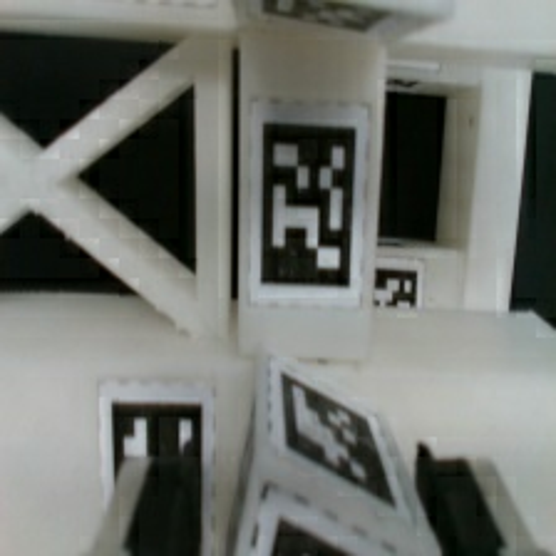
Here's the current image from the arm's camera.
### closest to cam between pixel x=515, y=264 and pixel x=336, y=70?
Pixel x=336, y=70.

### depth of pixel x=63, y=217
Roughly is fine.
4 in.

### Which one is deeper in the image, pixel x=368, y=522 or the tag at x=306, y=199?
The tag at x=306, y=199.

